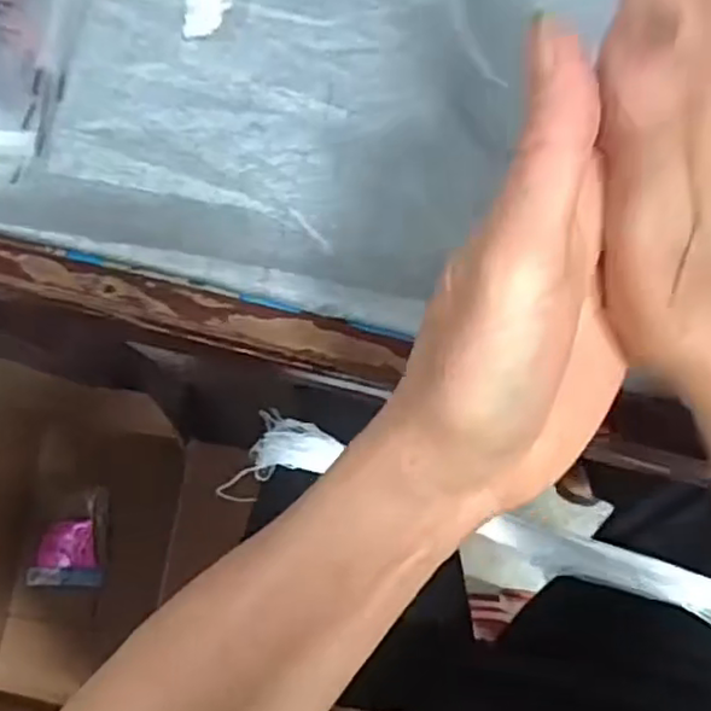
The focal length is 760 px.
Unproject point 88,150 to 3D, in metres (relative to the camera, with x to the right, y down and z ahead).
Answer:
(-0.137, -0.102, 0.400)

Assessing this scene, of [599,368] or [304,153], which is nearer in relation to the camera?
[599,368]

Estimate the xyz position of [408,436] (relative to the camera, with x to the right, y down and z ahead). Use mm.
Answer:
(16, 26, 236)

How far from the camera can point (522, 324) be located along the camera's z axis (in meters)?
0.214

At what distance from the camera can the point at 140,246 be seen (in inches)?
14.67

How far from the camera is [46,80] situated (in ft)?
1.343

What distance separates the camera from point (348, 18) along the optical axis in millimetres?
412

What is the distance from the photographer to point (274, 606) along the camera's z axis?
0.260 m

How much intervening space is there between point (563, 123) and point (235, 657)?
0.658 ft

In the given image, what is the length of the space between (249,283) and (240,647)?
0.175m

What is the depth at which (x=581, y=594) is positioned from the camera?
1.834 feet

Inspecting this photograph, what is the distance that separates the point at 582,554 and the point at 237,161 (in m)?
0.322

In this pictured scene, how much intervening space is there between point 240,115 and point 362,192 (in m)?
0.075

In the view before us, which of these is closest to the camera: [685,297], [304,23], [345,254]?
[685,297]

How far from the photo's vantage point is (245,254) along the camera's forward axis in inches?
14.69

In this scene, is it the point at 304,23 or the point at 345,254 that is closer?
the point at 345,254

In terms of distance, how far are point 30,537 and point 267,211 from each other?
2.870ft

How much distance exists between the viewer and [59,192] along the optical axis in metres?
0.393

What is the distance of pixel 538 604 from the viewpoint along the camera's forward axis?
0.571 metres

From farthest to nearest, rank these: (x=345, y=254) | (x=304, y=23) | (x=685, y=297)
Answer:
(x=304, y=23), (x=345, y=254), (x=685, y=297)

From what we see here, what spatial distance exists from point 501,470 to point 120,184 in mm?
258

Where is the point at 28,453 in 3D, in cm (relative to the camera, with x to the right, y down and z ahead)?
(-46.2, 13.8, 104.0)

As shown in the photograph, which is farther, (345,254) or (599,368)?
(345,254)
